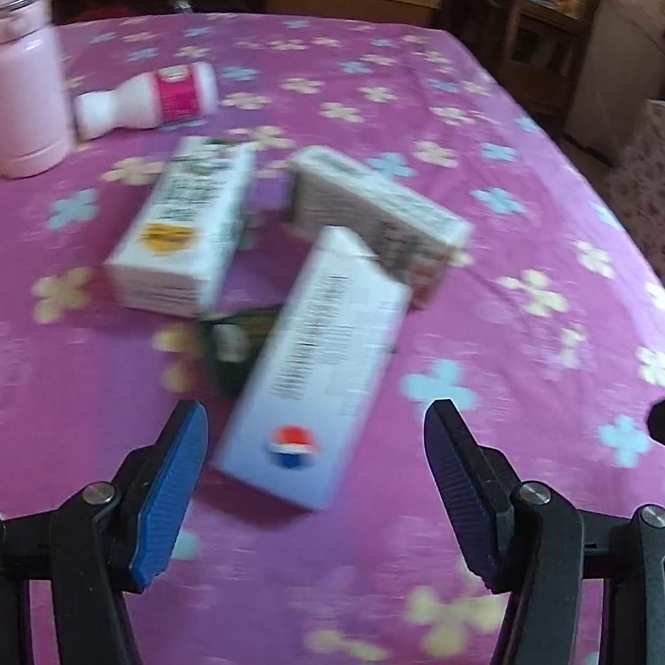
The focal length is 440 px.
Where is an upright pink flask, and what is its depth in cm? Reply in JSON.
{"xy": [16, 69], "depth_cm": 21.2}
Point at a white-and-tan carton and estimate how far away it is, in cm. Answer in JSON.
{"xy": [377, 219], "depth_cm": 22.5}
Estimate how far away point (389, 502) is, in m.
0.17
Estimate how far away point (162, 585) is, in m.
0.14
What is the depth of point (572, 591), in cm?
4.7
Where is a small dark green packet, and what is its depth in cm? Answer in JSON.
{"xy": [235, 342], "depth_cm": 20.1}
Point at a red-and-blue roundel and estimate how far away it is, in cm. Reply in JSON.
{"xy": [293, 447], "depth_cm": 16.2}
